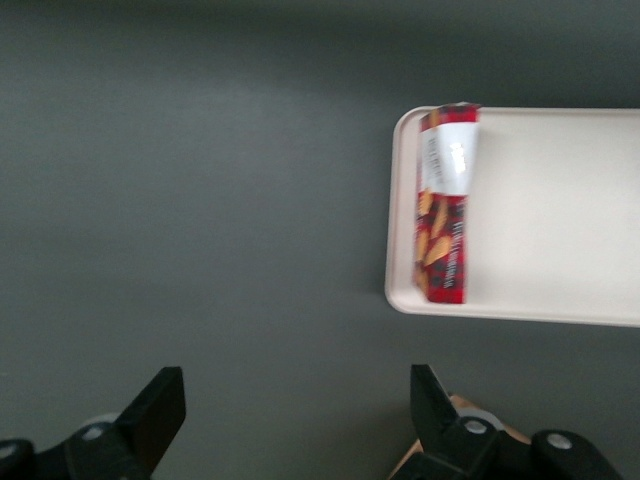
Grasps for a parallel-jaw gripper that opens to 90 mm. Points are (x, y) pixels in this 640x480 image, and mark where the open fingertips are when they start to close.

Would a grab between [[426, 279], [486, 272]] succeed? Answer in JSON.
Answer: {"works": false, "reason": "off_balance"}

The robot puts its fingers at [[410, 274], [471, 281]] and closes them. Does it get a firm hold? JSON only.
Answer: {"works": false, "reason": "off_balance"}

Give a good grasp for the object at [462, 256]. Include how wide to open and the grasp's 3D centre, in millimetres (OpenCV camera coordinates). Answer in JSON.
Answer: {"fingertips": [[412, 239], [481, 237]], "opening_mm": 76, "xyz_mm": [138, -8, 433]}

